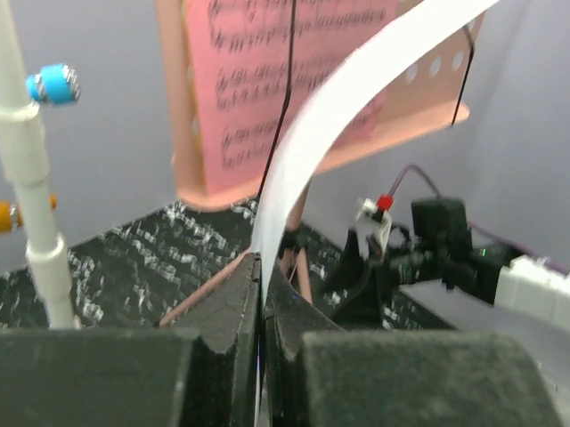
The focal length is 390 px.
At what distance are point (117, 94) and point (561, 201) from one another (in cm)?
80.2

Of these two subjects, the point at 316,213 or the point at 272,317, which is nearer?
the point at 272,317

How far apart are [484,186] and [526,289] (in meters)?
0.30

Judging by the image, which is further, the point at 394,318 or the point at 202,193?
the point at 394,318

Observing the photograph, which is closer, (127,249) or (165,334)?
(165,334)

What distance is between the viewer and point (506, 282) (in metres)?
0.47

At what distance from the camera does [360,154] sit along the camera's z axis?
1.402 feet

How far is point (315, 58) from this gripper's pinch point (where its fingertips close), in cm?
24.7

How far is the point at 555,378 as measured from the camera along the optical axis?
769 millimetres

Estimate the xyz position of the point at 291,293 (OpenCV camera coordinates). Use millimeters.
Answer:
(2, 22, 104)

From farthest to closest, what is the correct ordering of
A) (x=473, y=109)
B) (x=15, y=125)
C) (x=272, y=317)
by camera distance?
(x=473, y=109) → (x=15, y=125) → (x=272, y=317)

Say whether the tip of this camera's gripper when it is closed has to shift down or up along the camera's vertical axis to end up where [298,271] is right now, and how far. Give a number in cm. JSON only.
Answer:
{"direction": "down", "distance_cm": 6.4}

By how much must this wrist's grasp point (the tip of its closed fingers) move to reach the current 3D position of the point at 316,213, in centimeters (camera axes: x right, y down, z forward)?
(9.1, -2.0, 86.6)

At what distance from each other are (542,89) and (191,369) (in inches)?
28.27

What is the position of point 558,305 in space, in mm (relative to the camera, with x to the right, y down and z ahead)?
(299, 101, 429)

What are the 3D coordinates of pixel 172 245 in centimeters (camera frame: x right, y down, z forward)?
(-25.6, 7.2, 86.3)

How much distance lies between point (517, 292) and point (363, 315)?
19.3 centimetres

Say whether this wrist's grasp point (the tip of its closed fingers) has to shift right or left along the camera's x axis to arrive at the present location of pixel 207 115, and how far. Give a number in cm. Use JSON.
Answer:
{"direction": "left", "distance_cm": 5.1}

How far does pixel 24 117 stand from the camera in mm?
289

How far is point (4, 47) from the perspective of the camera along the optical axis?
26.6 centimetres

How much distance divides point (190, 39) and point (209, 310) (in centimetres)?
23.0

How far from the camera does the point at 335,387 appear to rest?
1.23 inches

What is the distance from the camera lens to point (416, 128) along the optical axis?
0.46m

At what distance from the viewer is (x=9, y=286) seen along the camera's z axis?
693 mm

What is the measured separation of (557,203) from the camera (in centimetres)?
64.9

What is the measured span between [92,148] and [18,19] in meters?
0.24

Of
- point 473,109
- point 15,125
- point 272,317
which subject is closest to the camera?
point 272,317
